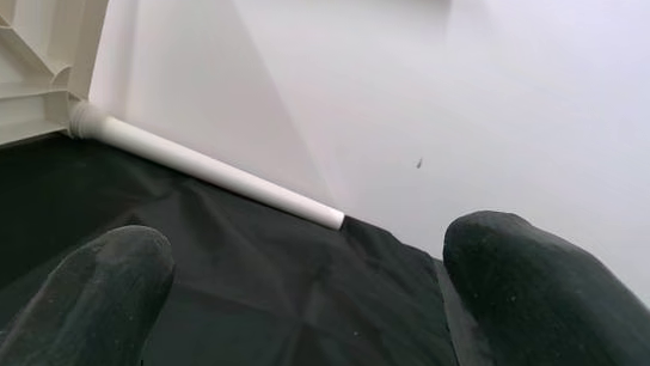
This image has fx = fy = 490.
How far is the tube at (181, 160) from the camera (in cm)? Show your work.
Physical size ~ 36.6 cm
Edge pixels: (70, 116), (341, 224)
Apparent size = sqrt((341 - 70)**2 + (224 - 116)**2) = 292 px
Distance from the camera = focal length * physical size / apparent size = 490 * 36.6 / 292 = 61.4 cm
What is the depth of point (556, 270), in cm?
7.2
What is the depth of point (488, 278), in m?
0.09
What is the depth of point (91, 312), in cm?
6.5
